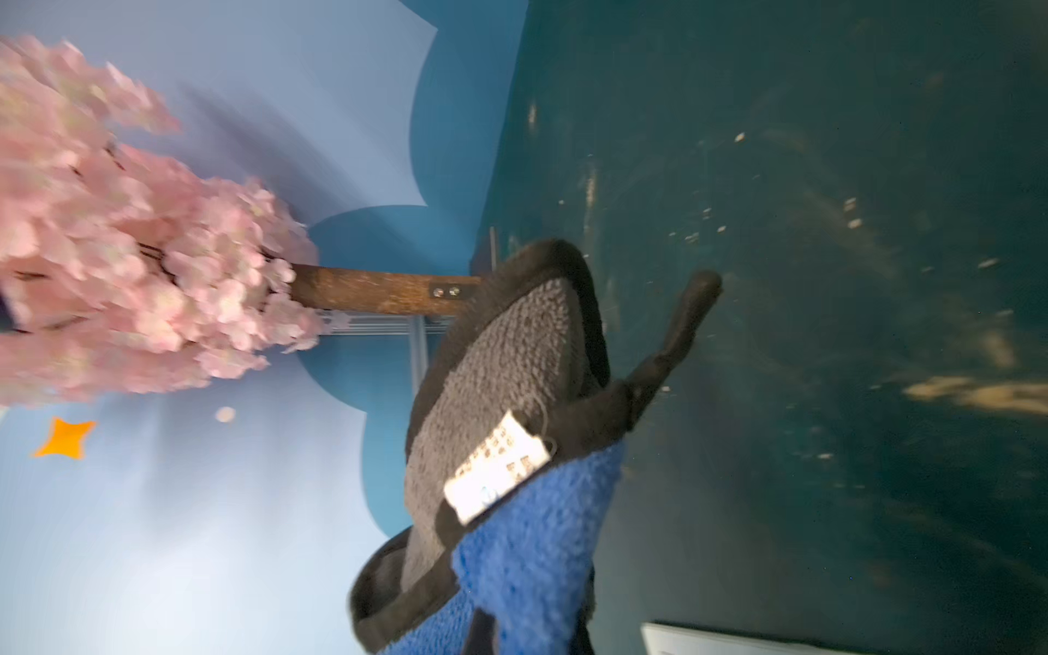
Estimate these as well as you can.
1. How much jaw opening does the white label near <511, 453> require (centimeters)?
1.2 cm
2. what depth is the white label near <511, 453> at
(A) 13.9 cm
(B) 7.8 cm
B
